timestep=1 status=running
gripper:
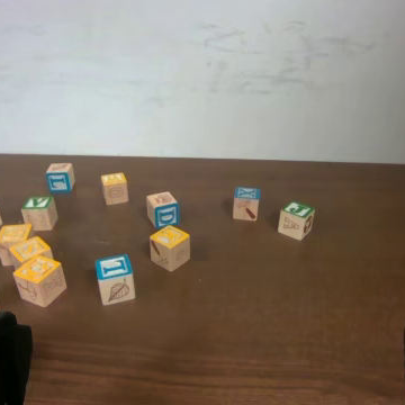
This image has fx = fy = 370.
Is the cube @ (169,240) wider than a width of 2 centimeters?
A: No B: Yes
B: Yes
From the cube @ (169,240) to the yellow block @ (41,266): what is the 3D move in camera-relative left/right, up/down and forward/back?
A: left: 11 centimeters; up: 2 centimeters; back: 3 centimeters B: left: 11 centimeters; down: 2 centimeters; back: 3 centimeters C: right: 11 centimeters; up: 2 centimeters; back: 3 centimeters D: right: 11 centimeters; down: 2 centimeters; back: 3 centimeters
B: left: 11 centimeters; down: 2 centimeters; back: 3 centimeters
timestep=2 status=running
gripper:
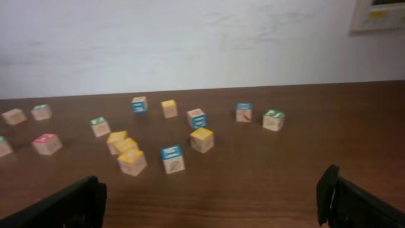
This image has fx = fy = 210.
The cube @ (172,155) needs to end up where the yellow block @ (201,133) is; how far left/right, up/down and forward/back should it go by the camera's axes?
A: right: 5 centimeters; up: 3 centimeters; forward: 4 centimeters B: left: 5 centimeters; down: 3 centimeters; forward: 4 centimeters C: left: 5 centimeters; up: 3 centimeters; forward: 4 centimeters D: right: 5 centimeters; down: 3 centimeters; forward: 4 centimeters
A: right: 5 centimeters; up: 3 centimeters; forward: 4 centimeters
